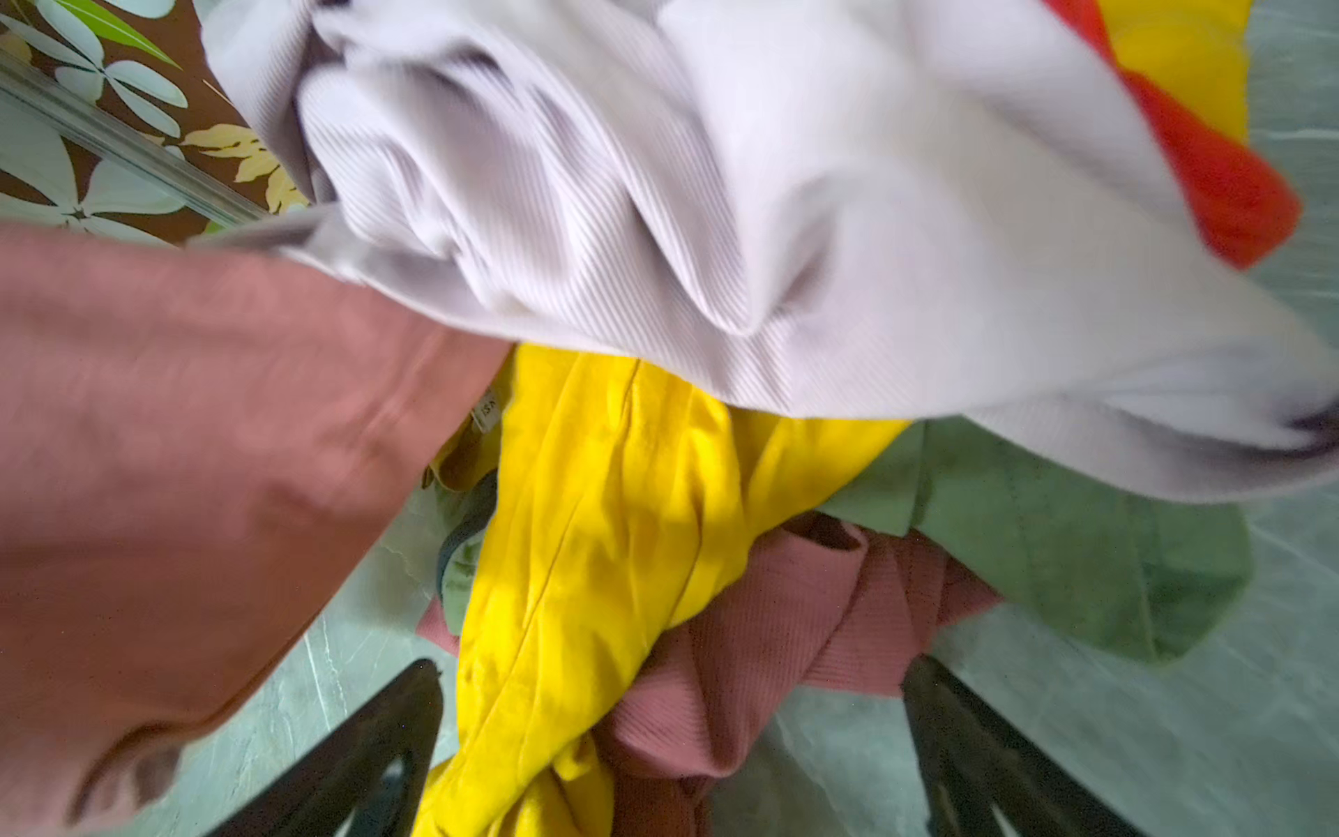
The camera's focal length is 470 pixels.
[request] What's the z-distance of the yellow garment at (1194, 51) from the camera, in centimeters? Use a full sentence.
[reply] The yellow garment at (1194, 51) appears at a camera distance of 12.5 cm.
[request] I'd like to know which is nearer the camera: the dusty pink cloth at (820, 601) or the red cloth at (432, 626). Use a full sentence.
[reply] Between the dusty pink cloth at (820, 601) and the red cloth at (432, 626), the one more in the foreground is the dusty pink cloth.
